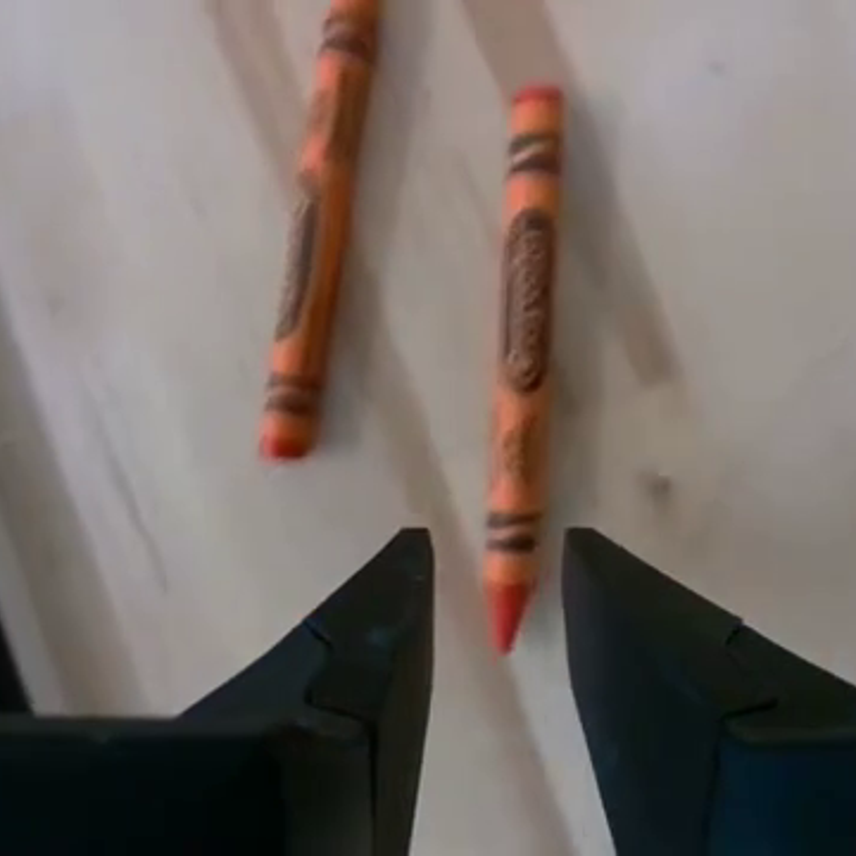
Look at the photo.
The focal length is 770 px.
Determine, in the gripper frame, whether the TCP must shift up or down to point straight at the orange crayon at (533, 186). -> up
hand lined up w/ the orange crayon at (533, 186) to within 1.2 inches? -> No
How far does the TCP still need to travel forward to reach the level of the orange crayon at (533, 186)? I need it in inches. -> 1.2
